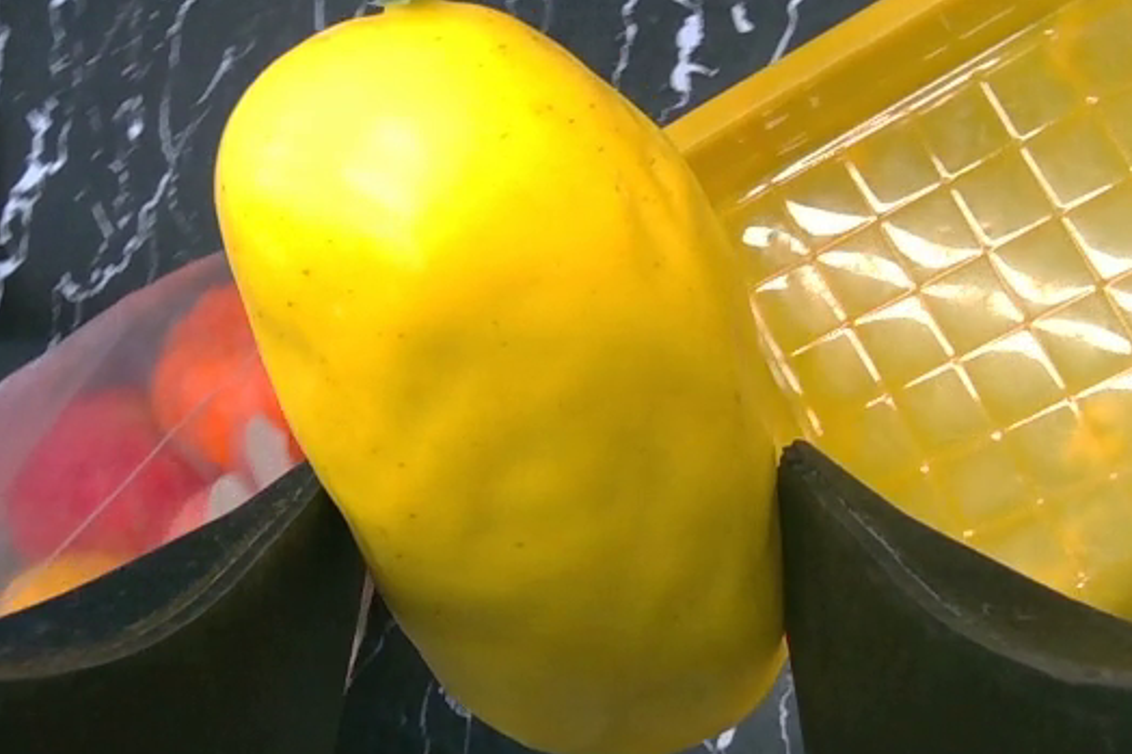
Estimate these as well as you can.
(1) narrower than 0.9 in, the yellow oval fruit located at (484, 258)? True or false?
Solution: false
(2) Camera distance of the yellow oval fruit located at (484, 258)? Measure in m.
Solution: 0.092
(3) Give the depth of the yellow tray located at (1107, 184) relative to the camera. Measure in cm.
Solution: 30.5
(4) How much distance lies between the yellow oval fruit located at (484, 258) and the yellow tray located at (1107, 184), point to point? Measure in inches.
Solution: 11.1
